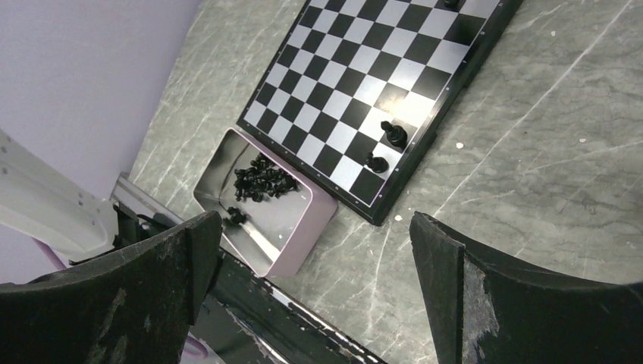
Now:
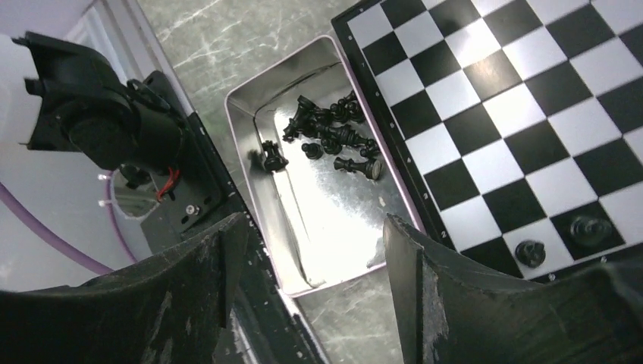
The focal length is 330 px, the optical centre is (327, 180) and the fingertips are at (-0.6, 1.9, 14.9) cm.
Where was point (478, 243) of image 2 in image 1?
[355, 179]
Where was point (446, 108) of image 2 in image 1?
[307, 125]
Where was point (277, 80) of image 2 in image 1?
[222, 172]
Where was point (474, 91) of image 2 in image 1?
[315, 108]
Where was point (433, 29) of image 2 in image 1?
[284, 94]
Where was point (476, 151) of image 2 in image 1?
[330, 135]
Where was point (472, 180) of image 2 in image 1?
[336, 151]
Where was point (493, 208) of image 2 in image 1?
[352, 156]
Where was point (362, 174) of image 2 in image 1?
[287, 190]
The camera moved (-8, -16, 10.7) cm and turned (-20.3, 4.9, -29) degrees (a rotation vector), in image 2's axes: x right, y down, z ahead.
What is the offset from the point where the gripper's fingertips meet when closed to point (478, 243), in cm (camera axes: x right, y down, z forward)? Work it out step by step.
Same point in image 1: (355, 179)
Lens distortion: small
Corrected for the turn = (355, 179) rotated by (20.3, -4.9, 29) degrees = (356, 70)
Shift in y = 70 - 243 = -173 px
Pixels from centre = 70 - 180 = -110 px
Depth = (focal length × move down - pixels from centre × move ahead) / shift = (330 × (-16) - (-110) × 10.7) / (-173) = (-5280 - (-1177)) / (-173) = -4103 / (-173) = 23.7 cm
Right of the camera = (x - centre x) × depth / focal length = (478 - 327) × 23.7 / 330 = 10.8 cm
Down from the camera = (y - centre y) × depth / focal length = (243 - 180) × 23.7 / 330 = 4.5 cm
From the fingertips = (right, down, depth) - fingertips = (10.8, 4.5, 23.7) - (-0.6, 1.9, 14.9) = (11.4, 2.6, 8.8) cm
Would the fingertips close on that exact spot? no
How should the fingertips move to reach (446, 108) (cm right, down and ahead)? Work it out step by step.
Same point in image 1: (307, 125)
Lens distortion: small
Corrected for the turn = (307, 125) rotated by (20.3, -4.9, 29) degrees = (340, -15)
Shift in y = -15 - 108 = -123 px
Pixels from centre = -15 - 180 = -195 px
Depth = (focal length × move down - pixels from centre × move ahead) / shift = (330 × (-16) - (-195) × 10.7) / (-123) = (-5280 - (-2086.5)) / (-123) = -3193.5 / (-123) = 26.0 cm
Right of the camera = (x - centre x) × depth / focal length = (446 - 327) × 26.0 / 330 = 9.4 cm
Down from the camera = (y - centre y) × depth / focal length = (108 - 180) × 26.0 / 330 = -5.7 cm
From the fingertips = (right, down, depth) - fingertips = (9.4, -5.7, 26.0) - (-0.6, 1.9, 14.9) = (10.0, -7.6, 11.1) cm
Would the fingertips close on that exact spot? no
